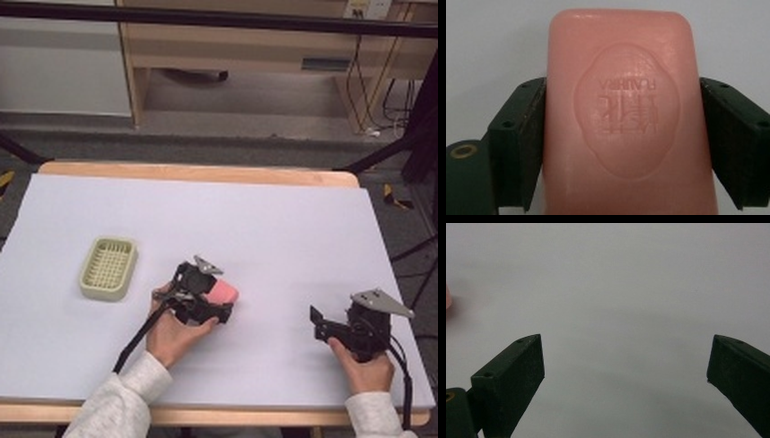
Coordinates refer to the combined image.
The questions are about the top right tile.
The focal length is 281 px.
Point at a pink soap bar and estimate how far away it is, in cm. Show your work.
Location: (631, 121)
Endpoints: (546, 122), (704, 122)
Span in the image = 704 − 546 = 158 px
True span ≈ 4.4 cm
Distance from the camera = focal length × true span ÷ span in the image = 281 × 4.4 ÷ 158 = 7.8 cm
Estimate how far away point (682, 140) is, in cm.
7.4
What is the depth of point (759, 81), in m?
0.142
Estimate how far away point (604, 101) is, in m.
0.074
